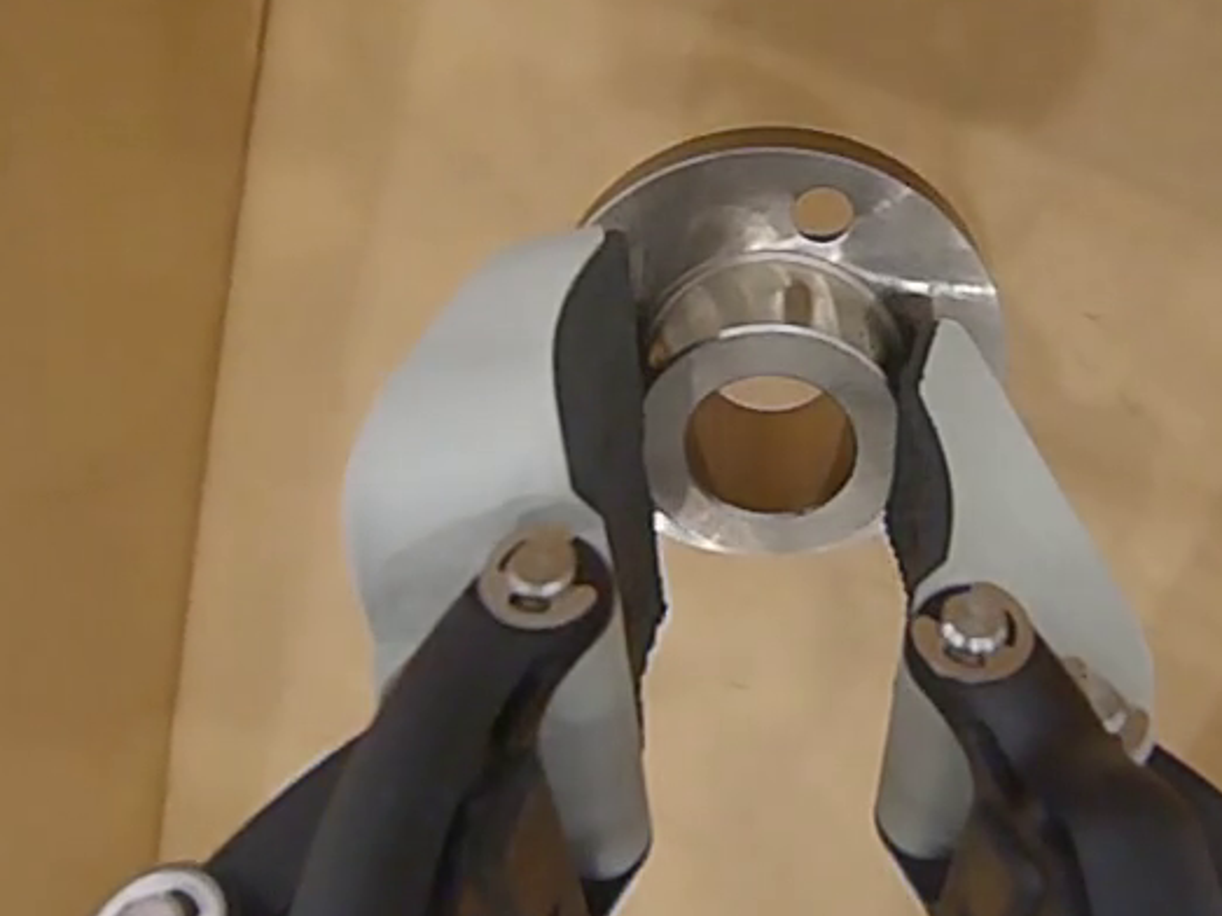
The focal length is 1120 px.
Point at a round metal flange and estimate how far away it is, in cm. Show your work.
Pixel: (767, 309)
Edges: (764, 132), (857, 537)
Span in the image = √((857 - 764)² + (537 - 132)²) = 416 px
Physical span ≈ 5.2 cm
Distance from the camera = focal length × physical span / span in the image = 1120 × 5.2 / 416 = 14.0 cm
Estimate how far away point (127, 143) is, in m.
0.16
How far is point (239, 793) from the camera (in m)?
0.24
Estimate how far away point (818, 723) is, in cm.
20.5
